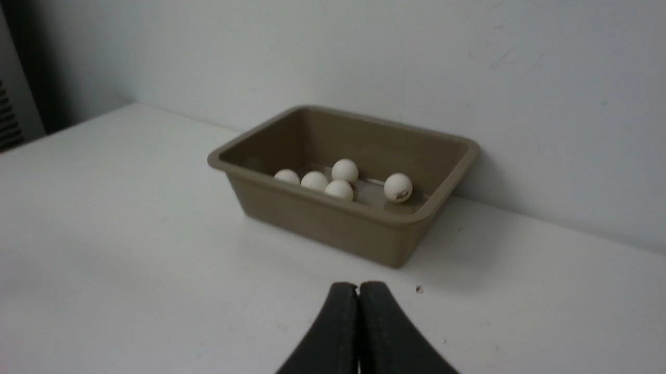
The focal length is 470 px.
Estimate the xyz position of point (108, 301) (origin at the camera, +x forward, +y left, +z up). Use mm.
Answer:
(529, 261, -118)

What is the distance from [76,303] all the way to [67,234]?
14.8 cm

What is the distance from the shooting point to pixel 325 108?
743 millimetres

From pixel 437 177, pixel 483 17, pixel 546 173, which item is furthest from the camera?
pixel 437 177

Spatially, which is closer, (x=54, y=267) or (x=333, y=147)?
(x=54, y=267)

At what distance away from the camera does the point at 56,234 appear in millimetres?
636

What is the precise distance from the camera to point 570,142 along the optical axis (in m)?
0.580

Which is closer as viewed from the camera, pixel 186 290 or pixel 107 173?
pixel 186 290

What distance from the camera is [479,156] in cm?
65.6

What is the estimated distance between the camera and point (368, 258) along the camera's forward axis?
22.60 inches

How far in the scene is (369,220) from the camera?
1.705 feet

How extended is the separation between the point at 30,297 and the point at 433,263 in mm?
465

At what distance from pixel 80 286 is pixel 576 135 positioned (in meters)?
0.612

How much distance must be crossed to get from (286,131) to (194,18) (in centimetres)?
27.4

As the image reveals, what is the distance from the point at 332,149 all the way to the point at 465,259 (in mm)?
290

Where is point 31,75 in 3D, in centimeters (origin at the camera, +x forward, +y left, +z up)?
(120.7, 79.3, 30.8)

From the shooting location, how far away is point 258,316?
50.5 cm

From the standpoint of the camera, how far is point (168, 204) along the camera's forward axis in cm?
69.3

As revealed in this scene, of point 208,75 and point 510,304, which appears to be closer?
point 510,304

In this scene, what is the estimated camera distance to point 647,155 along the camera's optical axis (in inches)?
21.32

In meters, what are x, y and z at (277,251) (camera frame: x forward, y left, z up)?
(0.596, 0.083, -0.071)

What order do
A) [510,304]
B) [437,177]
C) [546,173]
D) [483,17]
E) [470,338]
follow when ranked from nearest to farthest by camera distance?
[470,338] < [510,304] < [483,17] < [546,173] < [437,177]

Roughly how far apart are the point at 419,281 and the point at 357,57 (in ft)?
1.102
